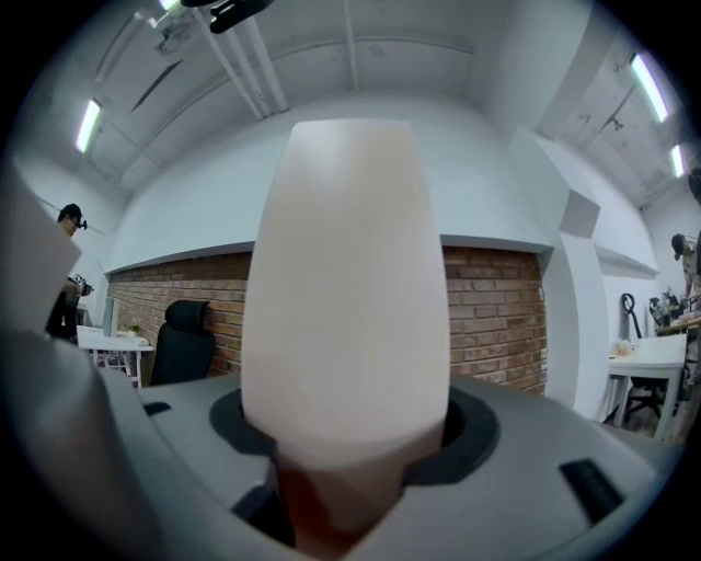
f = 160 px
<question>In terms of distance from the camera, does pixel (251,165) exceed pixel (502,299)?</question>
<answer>yep</answer>
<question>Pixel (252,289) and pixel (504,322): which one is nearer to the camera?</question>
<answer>Pixel (252,289).</answer>
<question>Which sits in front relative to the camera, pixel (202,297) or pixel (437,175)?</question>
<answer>Going with pixel (437,175).</answer>
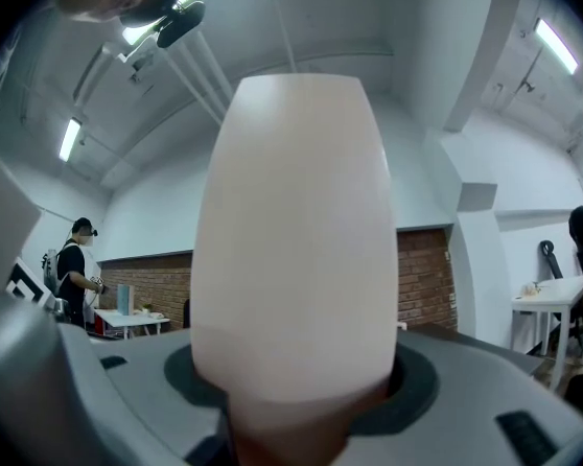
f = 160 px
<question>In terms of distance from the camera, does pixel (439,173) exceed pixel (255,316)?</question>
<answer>yep</answer>
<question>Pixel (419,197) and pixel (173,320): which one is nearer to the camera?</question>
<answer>Pixel (419,197).</answer>
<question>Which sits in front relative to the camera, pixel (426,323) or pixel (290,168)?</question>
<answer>Going with pixel (290,168).</answer>
